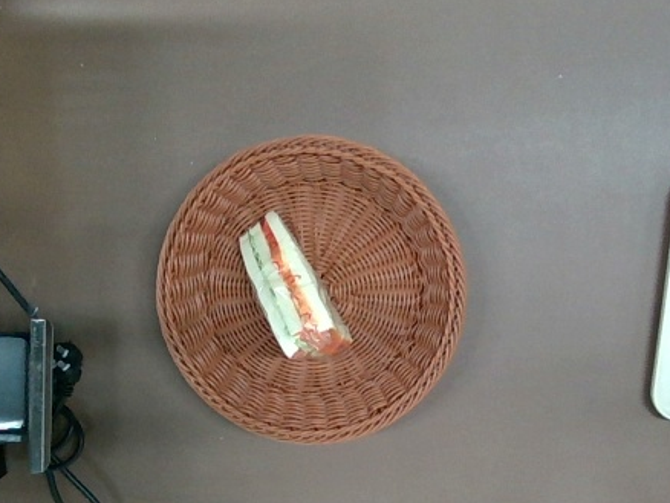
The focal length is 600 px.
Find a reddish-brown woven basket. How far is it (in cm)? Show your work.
Pixel: (372, 233)
Edges: (158, 289), (464, 289)
Size in pixels = 464 − 158 = 306 px
True size ≈ 29.1 cm
Depth = focal length × true size / size in pixels = 600 × 29.1 / 306 = 57.1 cm
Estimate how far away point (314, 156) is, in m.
0.548
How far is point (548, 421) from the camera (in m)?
0.647
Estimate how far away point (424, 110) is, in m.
0.578
